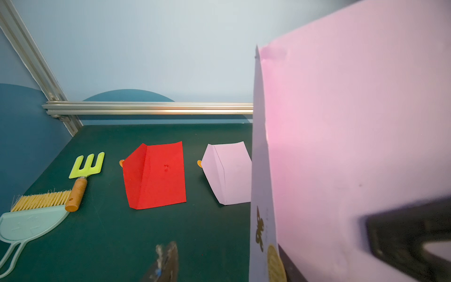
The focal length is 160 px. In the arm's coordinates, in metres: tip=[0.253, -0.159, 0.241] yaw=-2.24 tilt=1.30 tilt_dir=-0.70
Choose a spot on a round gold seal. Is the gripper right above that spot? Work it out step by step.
Round gold seal: at (274, 263)
Spot straight below the gripper: below the image
Error right in the image ≈ 0.021 m
Error up in the image ≈ -0.015 m (measured in the arm's xy plane; from this camera angle, the point appears above the landing spot)
Image right, in the arm's axes = (cos(yaw), sin(yaw)) = (cos(-2.24), sin(-2.24)) = (-0.620, -0.784)
Image up, in the arm's axes = (-sin(yaw), cos(yaw)) = (0.784, -0.620)
Move = error right · image right + error up · image up = 0.021 · (-0.620, -0.784) + (-0.015) · (0.784, -0.620) = (-0.025, -0.007) m
Goal = tip + move = (0.253, -0.159) + (-0.025, -0.007) = (0.228, -0.166) m
Distance to move = √((-0.025)² + (-0.007)²) = 0.026 m
Lined up (within 0.02 m)? 0.026 ≥ 0.02, so no
